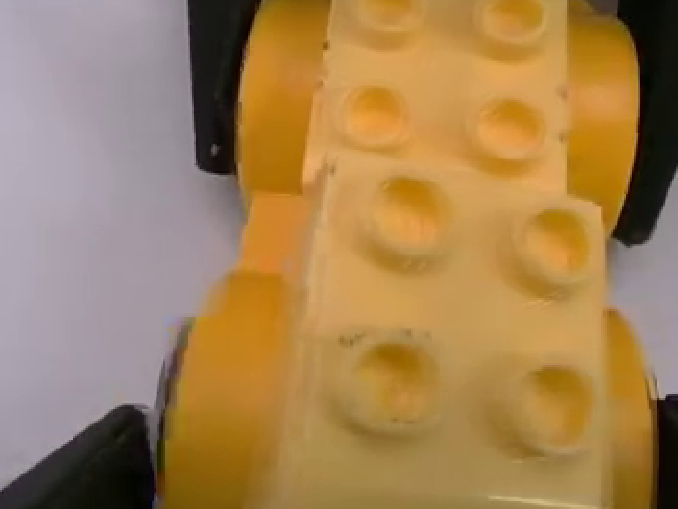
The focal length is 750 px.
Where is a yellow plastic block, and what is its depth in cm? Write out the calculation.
Position in the image: (438, 490)
Endpoints: (286, 385), (610, 441)
Size in the image = √((610 − 286)² + (441 − 385)²) = 329 px
Actual size ≈ 3.2 cm
Depth = focal length × actual size / size in the image = 750 × 3.2 / 329 = 7.3 cm
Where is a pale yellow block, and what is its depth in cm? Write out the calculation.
Position in the image: (446, 39)
Endpoints: (325, 63), (567, 68)
Size in the image = √((567 − 325)² + (68 − 63)²) = 242 px
Actual size ≈ 3.1 cm
Depth = focal length × actual size / size in the image = 750 × 3.1 / 242 = 9.6 cm
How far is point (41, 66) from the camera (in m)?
0.144
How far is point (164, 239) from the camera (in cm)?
12.9
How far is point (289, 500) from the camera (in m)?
0.070
